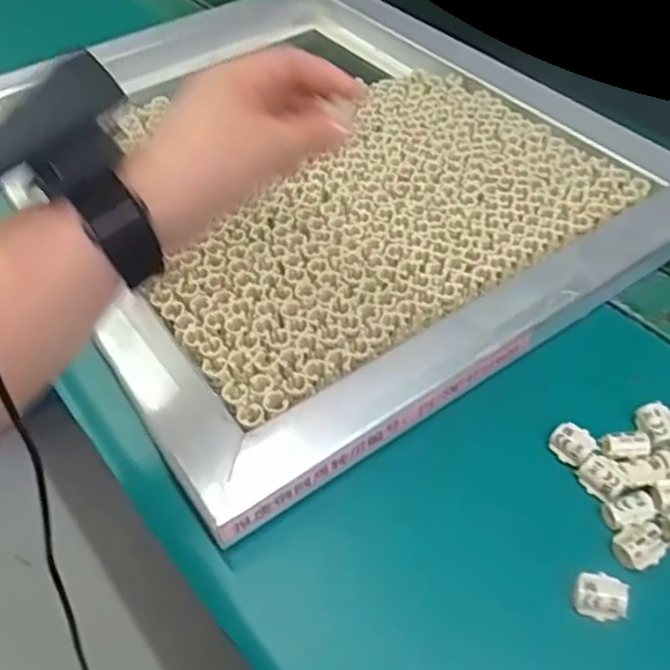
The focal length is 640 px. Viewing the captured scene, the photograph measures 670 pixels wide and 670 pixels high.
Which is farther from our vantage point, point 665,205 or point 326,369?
point 665,205

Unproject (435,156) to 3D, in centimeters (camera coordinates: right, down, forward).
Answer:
(7.7, -13.5, 49.6)

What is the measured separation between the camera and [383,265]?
42.1 centimetres

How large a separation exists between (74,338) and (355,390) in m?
0.144

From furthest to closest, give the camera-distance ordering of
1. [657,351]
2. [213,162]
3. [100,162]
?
[657,351], [213,162], [100,162]

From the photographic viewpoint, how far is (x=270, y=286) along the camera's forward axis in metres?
0.413

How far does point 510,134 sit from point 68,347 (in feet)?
1.219

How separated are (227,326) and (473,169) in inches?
8.85

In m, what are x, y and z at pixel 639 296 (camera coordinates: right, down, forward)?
(0.199, -0.025, 0.417)

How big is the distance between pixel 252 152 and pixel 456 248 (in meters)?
0.166

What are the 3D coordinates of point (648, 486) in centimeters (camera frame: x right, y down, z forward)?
(15.9, 7.7, 32.0)

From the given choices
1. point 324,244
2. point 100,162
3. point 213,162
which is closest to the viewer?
point 100,162

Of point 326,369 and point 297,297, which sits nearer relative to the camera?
point 326,369

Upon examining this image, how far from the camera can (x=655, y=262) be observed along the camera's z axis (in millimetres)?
425

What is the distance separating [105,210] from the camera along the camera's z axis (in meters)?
0.285

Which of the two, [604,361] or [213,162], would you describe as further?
[604,361]

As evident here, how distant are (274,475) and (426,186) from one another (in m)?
0.252

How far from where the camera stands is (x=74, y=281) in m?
0.283

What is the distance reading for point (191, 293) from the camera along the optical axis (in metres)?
0.413

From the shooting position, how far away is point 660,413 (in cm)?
34.1

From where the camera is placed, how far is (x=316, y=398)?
0.347 metres

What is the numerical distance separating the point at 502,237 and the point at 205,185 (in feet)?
0.693

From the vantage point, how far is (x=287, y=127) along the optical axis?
1.064 ft
